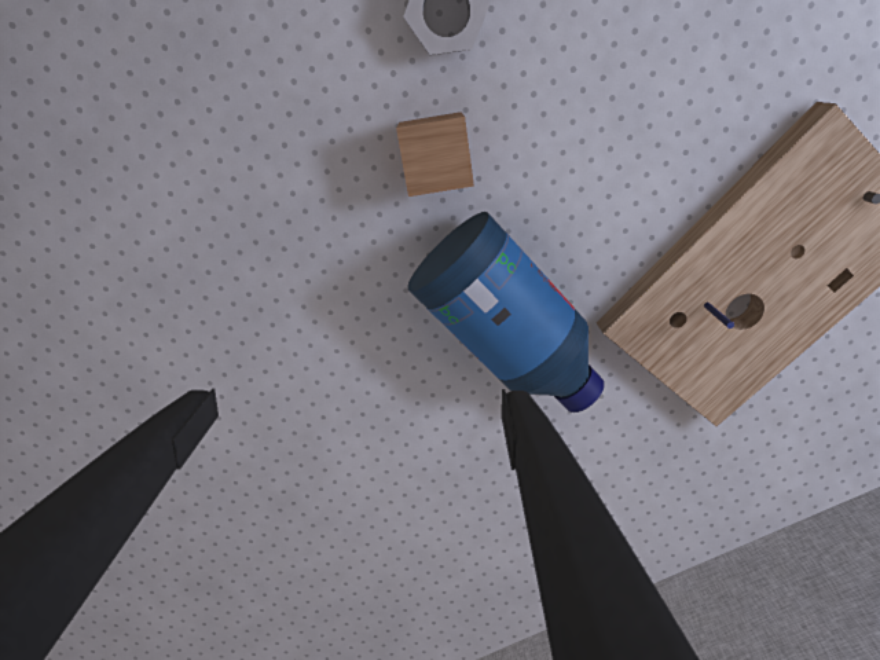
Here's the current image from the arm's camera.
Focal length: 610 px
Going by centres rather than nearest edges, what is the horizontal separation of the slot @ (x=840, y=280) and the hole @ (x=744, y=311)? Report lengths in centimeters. Approx. 6 centimetres.
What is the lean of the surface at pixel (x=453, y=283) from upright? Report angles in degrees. Approx. 81°.
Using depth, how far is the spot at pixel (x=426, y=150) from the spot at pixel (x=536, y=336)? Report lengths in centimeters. Approx. 12 centimetres.
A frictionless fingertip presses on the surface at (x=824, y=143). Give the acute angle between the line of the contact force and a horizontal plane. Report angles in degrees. Approx. 90°.
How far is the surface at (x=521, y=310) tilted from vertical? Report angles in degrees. Approx. 67°.
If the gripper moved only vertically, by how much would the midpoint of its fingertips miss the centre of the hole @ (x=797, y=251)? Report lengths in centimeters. Approx. 24 centimetres.
